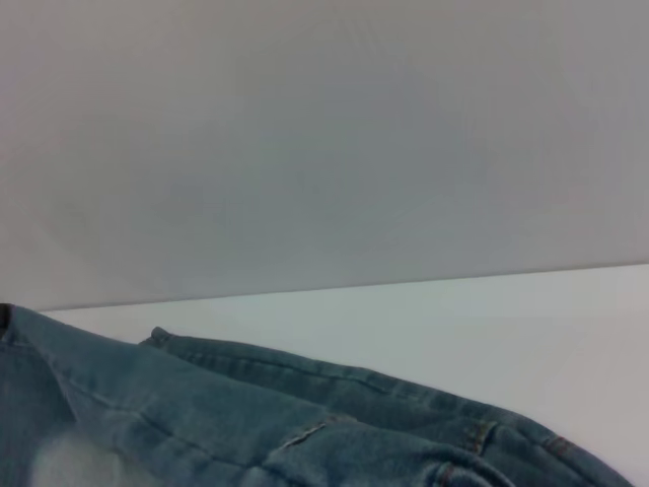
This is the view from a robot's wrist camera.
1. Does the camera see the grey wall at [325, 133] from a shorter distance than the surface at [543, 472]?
nope
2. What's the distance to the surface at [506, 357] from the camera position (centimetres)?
35.7 cm
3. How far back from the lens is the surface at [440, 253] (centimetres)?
43.3 cm
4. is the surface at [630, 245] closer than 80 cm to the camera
yep
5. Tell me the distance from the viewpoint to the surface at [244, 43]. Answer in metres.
0.390 m
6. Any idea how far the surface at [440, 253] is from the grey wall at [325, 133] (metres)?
0.117 m
